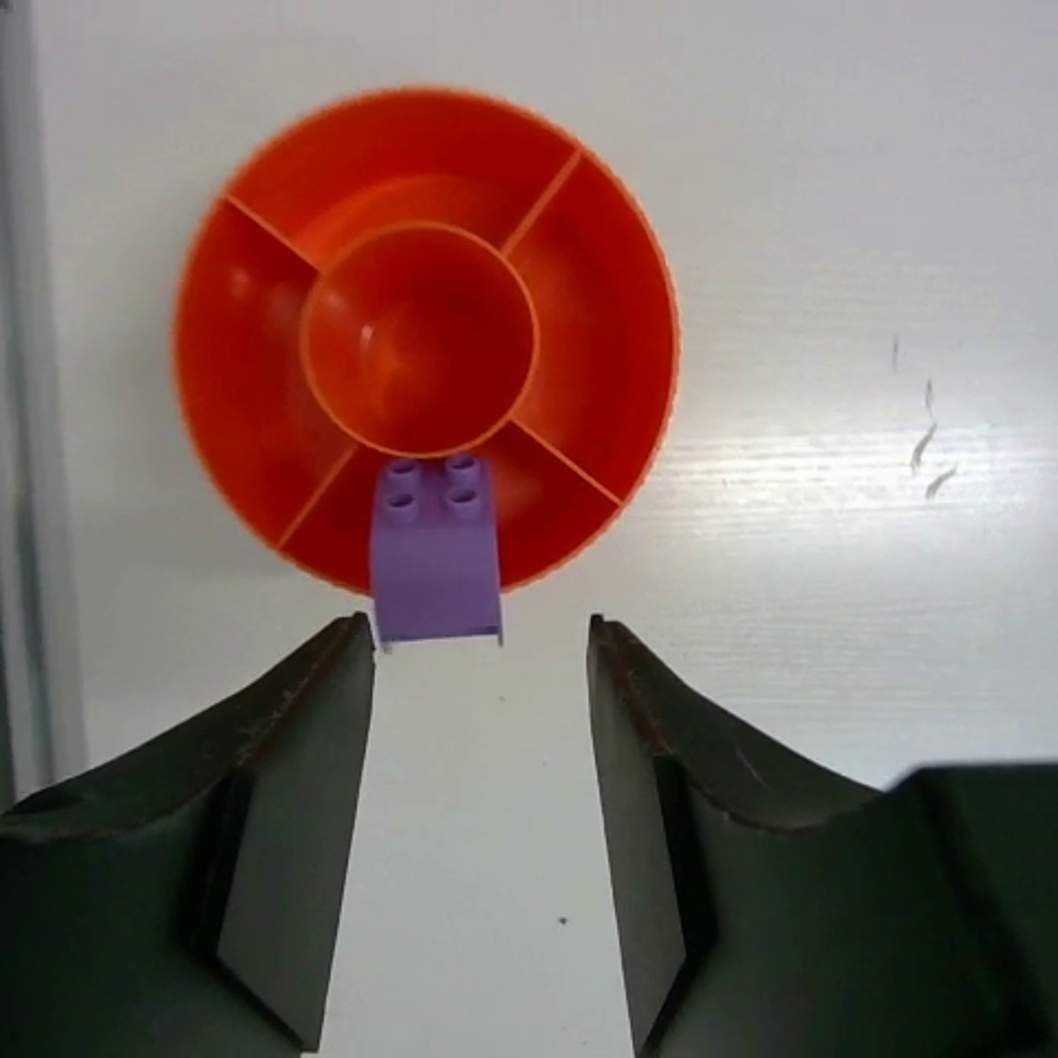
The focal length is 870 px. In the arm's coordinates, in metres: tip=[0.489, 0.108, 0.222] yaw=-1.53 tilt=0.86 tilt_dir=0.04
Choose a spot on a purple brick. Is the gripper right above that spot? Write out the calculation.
Purple brick: at (435, 583)
Spot straight below the gripper: (487, 599)
Gap right in the image ≈ -0.013 m
Gap up in the image ≈ 0.005 m
Image right, in the arm's axes = (cos(yaw), sin(yaw)) = (cos(-1.53), sin(-1.53)) = (0.041, -0.999)
Image up, in the arm's axes = (-sin(yaw), cos(yaw)) = (0.999, 0.041)
Move = gap right · image right + gap up · image up = -0.013 · (0.041, -0.999) + 0.005 · (0.999, 0.041) = (0.004, 0.013) m
New position = tip + move = (0.489, 0.108) + (0.004, 0.013) = (0.493, 0.121) m
Length of the move = √(0.004² + 0.013²) = 0.014 m
Lined up (within 0.02 m)? 0.014 < 0.02, so yes
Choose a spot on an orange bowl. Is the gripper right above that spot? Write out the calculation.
Orange bowl: at (426, 281)
Spot straight below the gripper: (487, 599)
Gap right in the image ≈ -0.020 m
Gap up in the image ≈ 0.099 m
Image right, in the arm's axes = (cos(yaw), sin(yaw)) = (cos(-1.53), sin(-1.53)) = (0.041, -0.999)
Image up, in the arm's axes = (-sin(yaw), cos(yaw)) = (0.999, 0.041)
Move = gap right · image right + gap up · image up = -0.020 · (0.041, -0.999) + 0.099 · (0.999, 0.041) = (0.098, 0.024) m
New position = tip + move = (0.489, 0.108) + (0.098, 0.024) = (0.587, 0.132) m
Length of the move = √(0.098² + 0.024²) = 0.101 m
Lined up (within 0.02 m)? 0.101 ≥ 0.02, so no
